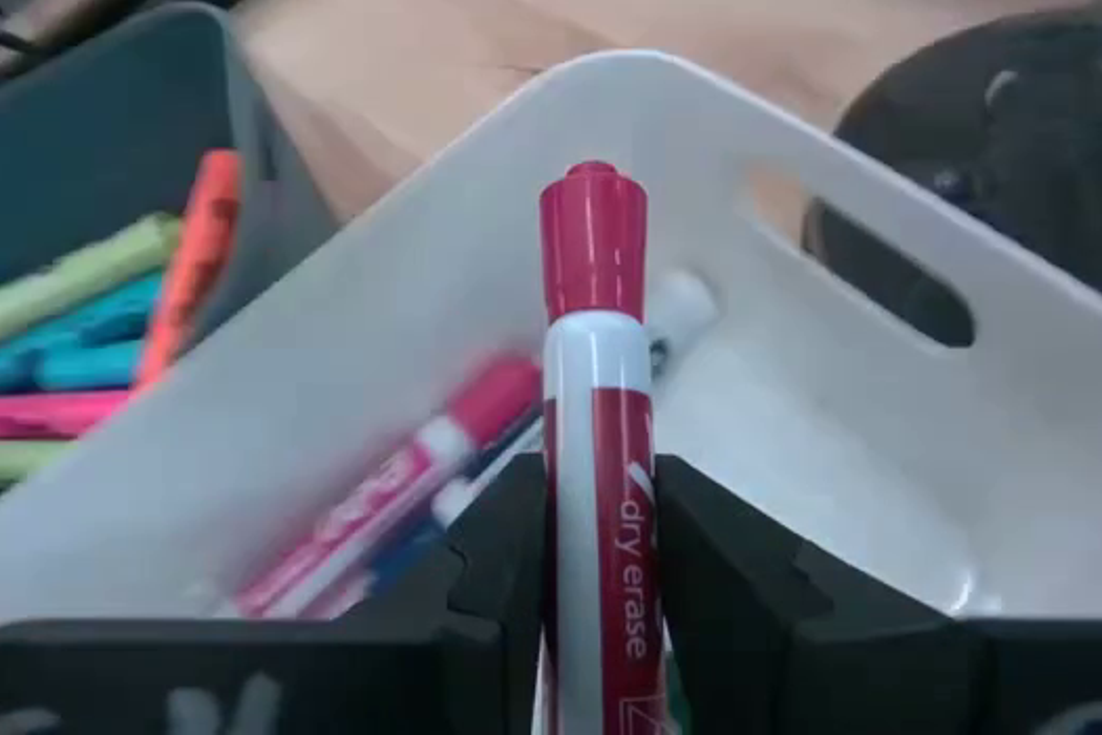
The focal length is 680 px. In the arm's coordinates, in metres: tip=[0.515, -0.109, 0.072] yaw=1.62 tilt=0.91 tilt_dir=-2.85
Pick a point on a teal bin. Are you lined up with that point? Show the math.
Teal bin: at (49, 211)
Going straight down, the gripper lands at: (601, 475)
Error right in the picture ~ -0.206 m
Error up in the picture ~ 0.131 m
Picture right, in the arm's axes = (cos(yaw), sin(yaw)) = (cos(1.62), sin(1.62)) = (-0.049, 0.999)
Picture up, in the arm's axes = (-sin(yaw), cos(yaw)) = (-0.999, -0.049)
Move = error right * picture right + error up * picture up = -0.206 * (-0.049, 0.999) + 0.131 * (-0.999, -0.049) = (-0.121, -0.212) m
Target = tip + move = (0.515, -0.109) + (-0.121, -0.212) = (0.394, -0.321) m
Distance to move = sqrt((-0.121)**2 + (-0.212)**2) = 0.244 m
Lined up (within 0.02 m)? 0.244 >= 0.02, so no
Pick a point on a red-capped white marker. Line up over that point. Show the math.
Red-capped white marker: at (592, 400)
Going straight down, the gripper lands at: (601, 475)
Error right in the picture ~ 0.003 m
Error up in the picture ~ 0.004 m
Picture right, in the arm's axes = (cos(yaw), sin(yaw)) = (cos(1.62), sin(1.62)) = (-0.049, 0.999)
Picture up, in the arm's axes = (-sin(yaw), cos(yaw)) = (-0.999, -0.049)
Move = error right * picture right + error up * picture up = 0.003 * (-0.049, 0.999) + 0.004 * (-0.999, -0.049) = (-0.004, 0.003) m
Target = tip + move = (0.515, -0.109) + (-0.004, 0.003) = (0.511, -0.106) m
Distance to move = sqrt((-0.004)**2 + 0.003**2) = 0.005 m
Lined up to begin with (within 0.02 m)? 0.005 < 0.02, so yes
